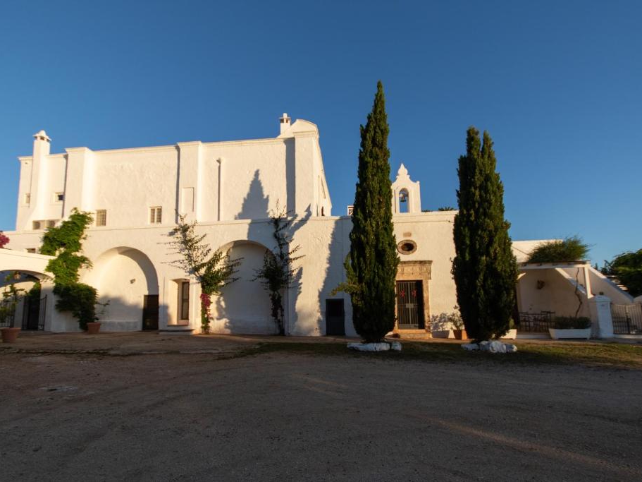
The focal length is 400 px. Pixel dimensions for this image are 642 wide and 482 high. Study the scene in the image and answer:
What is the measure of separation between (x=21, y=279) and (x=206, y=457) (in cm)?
1969

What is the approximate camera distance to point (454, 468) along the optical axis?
3.58 meters

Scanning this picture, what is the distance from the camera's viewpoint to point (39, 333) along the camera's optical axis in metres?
16.6

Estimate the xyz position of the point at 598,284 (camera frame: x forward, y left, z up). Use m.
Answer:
(18.01, -12.27, -1.93)

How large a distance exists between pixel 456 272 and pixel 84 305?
15.7 m

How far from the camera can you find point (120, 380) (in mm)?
7197

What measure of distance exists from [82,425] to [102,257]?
1590 centimetres

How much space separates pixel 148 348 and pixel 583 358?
38.3ft

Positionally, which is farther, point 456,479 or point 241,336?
point 241,336

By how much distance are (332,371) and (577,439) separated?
453 centimetres

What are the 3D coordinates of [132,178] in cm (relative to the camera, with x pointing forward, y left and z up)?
(2023, 957, 318)

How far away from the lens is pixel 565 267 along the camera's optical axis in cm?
1713

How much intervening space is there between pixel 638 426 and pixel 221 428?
498 centimetres

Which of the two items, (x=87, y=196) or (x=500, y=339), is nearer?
(x=500, y=339)

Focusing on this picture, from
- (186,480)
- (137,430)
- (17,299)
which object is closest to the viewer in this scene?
(186,480)

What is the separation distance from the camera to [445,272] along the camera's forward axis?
16.4 meters

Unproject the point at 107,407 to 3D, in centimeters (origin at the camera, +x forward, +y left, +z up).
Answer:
(550, 295, -229)

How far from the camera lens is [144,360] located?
9500 mm

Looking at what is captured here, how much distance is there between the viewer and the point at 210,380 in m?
7.25

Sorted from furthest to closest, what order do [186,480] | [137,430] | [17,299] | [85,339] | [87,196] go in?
[87,196] → [17,299] → [85,339] → [137,430] → [186,480]

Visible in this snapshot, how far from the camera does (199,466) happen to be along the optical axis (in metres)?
3.61

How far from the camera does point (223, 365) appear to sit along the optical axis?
869 centimetres

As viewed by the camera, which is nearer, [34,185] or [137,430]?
[137,430]
